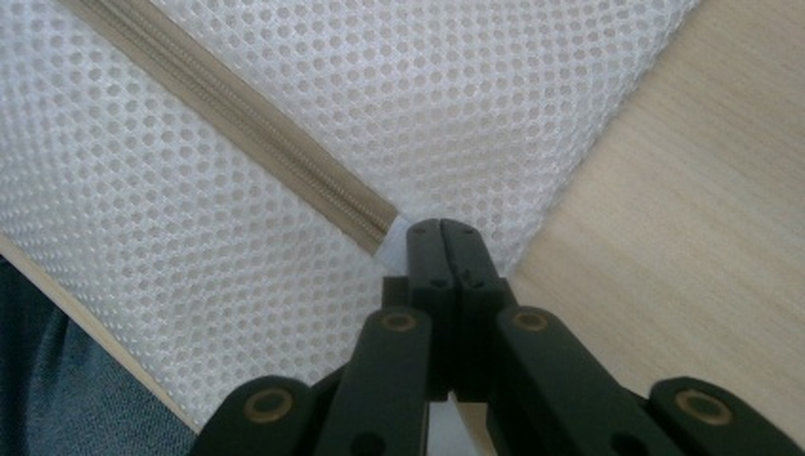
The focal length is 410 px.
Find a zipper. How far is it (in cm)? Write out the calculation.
Position in the image: (236, 143)
Edge pixels: (228, 138), (262, 97)
Size in pixels = sqrt((262 - 228)^2 + (138 - 97)^2) = 53 px
Real size ≈ 1.5 cm
Distance from the camera = focal length * real size / size in pixels = 410 * 1.5 / 53 = 11.6 cm
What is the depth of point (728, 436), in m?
0.048
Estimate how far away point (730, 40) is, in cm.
10.5
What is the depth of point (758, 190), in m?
0.104
